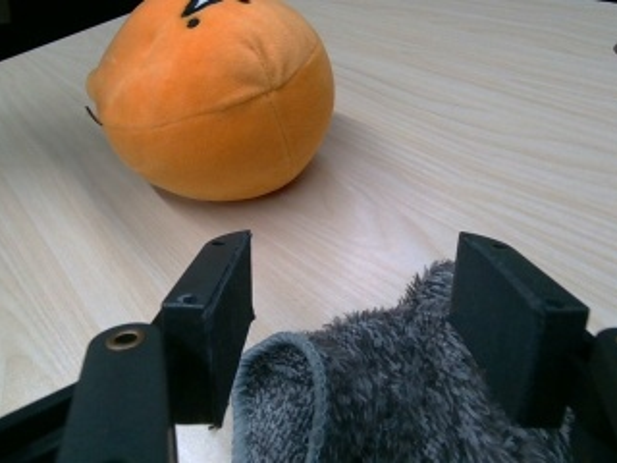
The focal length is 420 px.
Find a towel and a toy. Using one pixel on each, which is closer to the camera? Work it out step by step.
Towel: pixel (386, 406), depth ≈ 13.1 cm
Toy: pixel (213, 95), depth ≈ 18.4 cm
Depths: 13.1 < 18.4
Closer to the camera: towel
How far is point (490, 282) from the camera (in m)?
0.085
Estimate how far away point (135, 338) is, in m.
0.068
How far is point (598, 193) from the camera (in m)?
0.217
